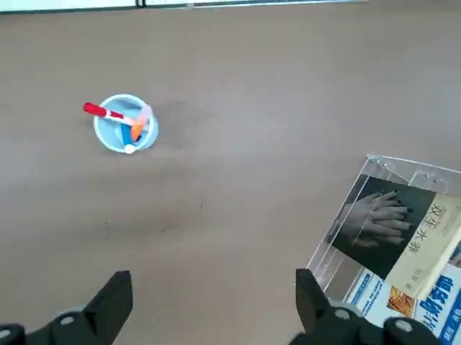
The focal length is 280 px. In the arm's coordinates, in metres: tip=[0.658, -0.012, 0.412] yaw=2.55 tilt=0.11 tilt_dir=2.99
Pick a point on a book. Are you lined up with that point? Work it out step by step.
Book: at (386, 228)
Where the gripper would land: (207, 187)
Offset right in the picture ≈ 0.309 m
Offset up in the picture ≈ -0.067 m
Picture right, in the arm's axes = (cos(yaw), sin(yaw)) = (cos(2.55), sin(2.55)) = (-0.830, 0.558)
Picture up, in the arm's axes = (-sin(yaw), cos(yaw)) = (-0.558, -0.830)
Move = offset right * picture right + offset up * picture up = 0.309 * (-0.830, 0.558) + (-0.067) * (-0.558, -0.830) = (-0.219, 0.228) m
New position = tip + move = (0.658, -0.012) + (-0.219, 0.228) = (0.439, 0.216) m
Distance to move = sqrt((-0.219)^2 + 0.228^2) = 0.316 m
Lined up (within 0.02 m)? 0.316 >= 0.02, so no
